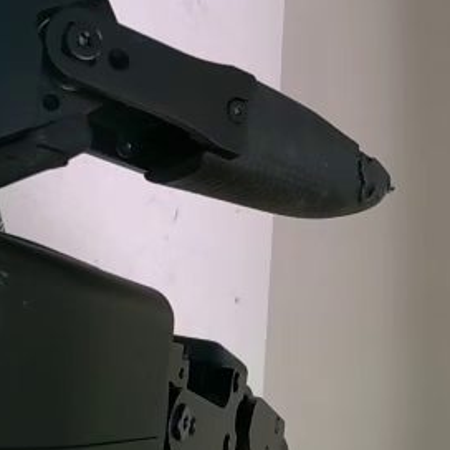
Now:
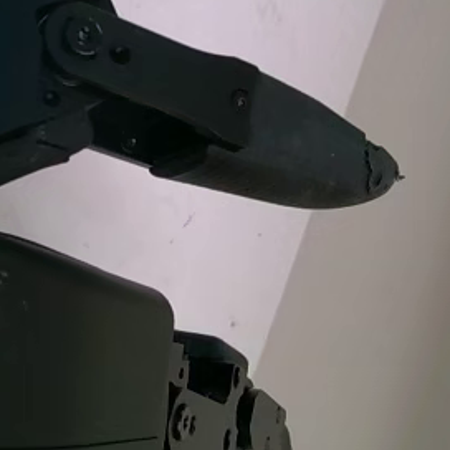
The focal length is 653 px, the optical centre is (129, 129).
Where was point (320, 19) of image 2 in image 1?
[238, 0]
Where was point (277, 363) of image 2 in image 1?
[280, 326]
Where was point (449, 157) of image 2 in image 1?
[381, 98]
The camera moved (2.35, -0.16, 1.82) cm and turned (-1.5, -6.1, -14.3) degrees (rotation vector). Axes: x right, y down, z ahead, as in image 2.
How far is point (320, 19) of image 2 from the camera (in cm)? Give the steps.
Match in image 1: (238, 0)
Lens distortion: small
Without the rotation = (238, 0) rotated by (1.5, 6.1, 14.3) degrees = (343, 19)
Parallax in x = 343 − 320 = 23 px
Pixels from centre = 343 − 129 = 214 px
Depth = (focal length × move right − pixels from centre × move ahead) ÷ parallax = (653 × 2.35 − 214 × 1.82) ÷ 23 = (1534.55 − 389.48) ÷ 23 = 1145.07 ÷ 23 = 49.8 cm
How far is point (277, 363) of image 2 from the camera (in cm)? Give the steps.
Match in image 1: (280, 326)
Lens distortion: small
Without the rotation = (280, 326) rotated by (1.5, 6.1, 14.3) degrees = (300, 353)
Parallax in x = 300 − 277 = 23 px
Pixels from centre = 300 − 129 = 171 px
Depth = (focal length × move right − pixels from centre × move ahead) ÷ parallax = (653 × 2.35 − 171 × 1.82) ÷ 23 = (1534.55 − 311.22) ÷ 23 = 1223.33 ÷ 23 = 53.2 cm
